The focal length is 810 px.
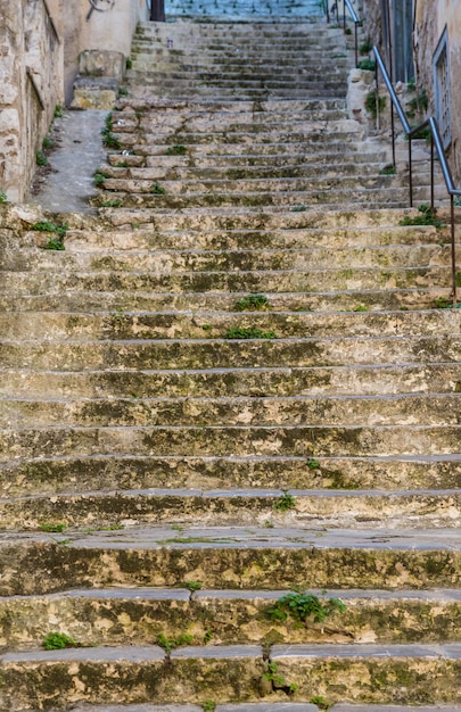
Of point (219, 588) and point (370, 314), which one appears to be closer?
point (219, 588)

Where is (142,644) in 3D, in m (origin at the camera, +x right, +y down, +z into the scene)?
(-0.35, 1.16, 3.24)

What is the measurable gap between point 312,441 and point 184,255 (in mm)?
2327

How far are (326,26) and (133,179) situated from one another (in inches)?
245

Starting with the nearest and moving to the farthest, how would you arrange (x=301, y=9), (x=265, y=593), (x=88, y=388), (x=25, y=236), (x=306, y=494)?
(x=265, y=593), (x=306, y=494), (x=88, y=388), (x=25, y=236), (x=301, y=9)

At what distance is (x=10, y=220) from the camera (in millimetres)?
6418

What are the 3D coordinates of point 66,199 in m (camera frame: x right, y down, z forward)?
(-1.52, -1.46, 7.52)

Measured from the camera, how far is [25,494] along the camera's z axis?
4.20 m

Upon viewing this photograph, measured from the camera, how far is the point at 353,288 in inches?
237

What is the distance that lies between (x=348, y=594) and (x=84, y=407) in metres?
2.00

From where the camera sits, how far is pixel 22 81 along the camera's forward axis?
6914mm

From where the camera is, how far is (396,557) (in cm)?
344

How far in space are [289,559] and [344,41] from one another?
10508 millimetres

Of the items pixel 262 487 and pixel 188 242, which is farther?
pixel 188 242

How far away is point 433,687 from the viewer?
9.80ft

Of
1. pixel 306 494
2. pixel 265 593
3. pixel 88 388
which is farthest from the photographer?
pixel 88 388

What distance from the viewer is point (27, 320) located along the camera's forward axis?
5332 mm

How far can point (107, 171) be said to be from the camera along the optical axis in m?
8.23

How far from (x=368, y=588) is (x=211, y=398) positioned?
169 cm

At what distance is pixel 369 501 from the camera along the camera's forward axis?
13.5 feet

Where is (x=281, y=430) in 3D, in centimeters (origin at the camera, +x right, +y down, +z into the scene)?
(28, 41, 446)

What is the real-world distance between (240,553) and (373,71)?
8.30 m

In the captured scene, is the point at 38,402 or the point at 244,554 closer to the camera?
the point at 244,554
